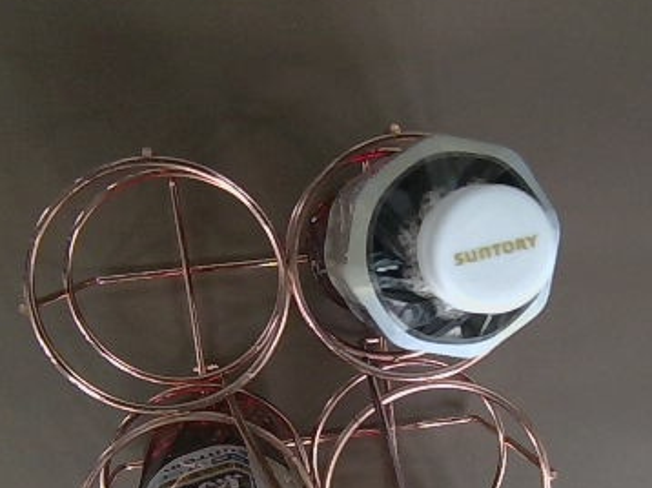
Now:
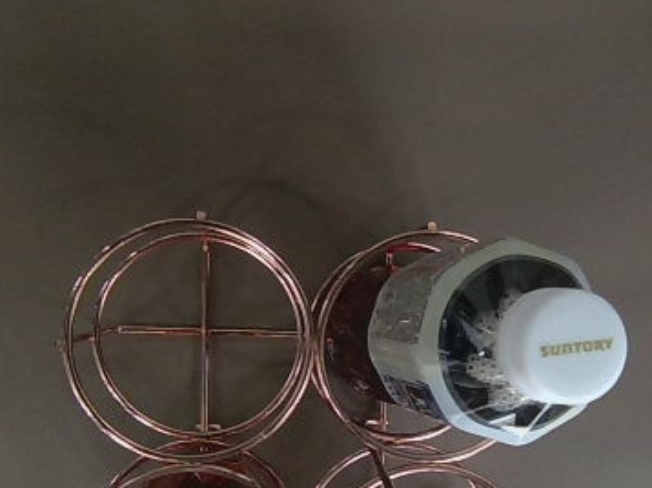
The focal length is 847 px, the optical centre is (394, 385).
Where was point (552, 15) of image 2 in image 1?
out of view
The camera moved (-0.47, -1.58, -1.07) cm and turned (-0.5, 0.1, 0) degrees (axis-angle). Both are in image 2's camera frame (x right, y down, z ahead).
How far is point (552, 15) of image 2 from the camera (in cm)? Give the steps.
Match in image 1: out of view, so can't triangulate
Estimated depth ~ 41.3 cm
